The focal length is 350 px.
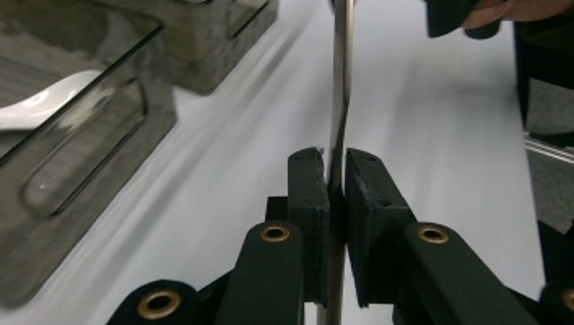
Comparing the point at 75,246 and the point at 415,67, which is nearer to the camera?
the point at 75,246

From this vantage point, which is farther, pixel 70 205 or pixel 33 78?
pixel 33 78

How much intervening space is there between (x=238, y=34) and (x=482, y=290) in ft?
0.895

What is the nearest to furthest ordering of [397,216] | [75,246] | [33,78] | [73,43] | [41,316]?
[397,216] < [41,316] < [75,246] < [73,43] < [33,78]

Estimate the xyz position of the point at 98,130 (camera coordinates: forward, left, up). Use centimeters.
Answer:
(24.8, 13.0, 2.2)

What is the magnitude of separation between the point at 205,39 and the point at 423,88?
0.191m

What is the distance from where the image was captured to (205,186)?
0.229m

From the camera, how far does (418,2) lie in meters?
0.413

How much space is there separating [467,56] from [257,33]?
213 millimetres

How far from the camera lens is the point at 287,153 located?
0.252 meters

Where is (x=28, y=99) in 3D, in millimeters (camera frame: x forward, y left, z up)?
(241, 173, 42)

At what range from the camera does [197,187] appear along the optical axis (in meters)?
0.228

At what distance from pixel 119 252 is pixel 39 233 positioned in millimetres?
41

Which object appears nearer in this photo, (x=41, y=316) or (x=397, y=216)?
(x=397, y=216)

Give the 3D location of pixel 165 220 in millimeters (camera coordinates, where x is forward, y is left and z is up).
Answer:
(212, 72, -34)

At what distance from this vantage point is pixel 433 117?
289 millimetres

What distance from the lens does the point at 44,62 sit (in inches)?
10.92

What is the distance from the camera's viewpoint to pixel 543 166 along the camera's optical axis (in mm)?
1148

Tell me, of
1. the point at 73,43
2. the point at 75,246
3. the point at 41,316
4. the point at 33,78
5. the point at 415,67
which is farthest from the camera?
the point at 415,67

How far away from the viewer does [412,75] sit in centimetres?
32.2

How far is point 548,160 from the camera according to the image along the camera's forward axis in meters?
1.167

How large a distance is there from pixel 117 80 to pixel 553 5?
28.7cm

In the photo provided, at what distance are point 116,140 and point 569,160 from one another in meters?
1.452
